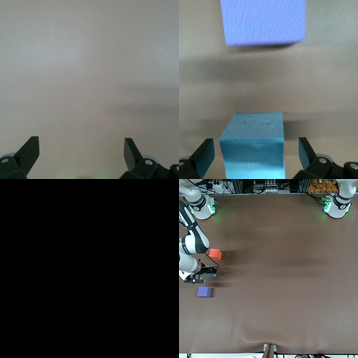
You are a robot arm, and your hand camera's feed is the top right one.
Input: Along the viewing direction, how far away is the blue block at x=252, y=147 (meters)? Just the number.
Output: 0.130
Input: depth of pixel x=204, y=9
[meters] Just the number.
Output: 0.156
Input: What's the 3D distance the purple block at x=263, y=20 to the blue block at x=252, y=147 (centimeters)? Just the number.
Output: 10.6
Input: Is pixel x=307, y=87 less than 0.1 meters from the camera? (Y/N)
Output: N
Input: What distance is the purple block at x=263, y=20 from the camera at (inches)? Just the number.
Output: 4.0
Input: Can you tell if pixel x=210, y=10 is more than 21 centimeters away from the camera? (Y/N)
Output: N
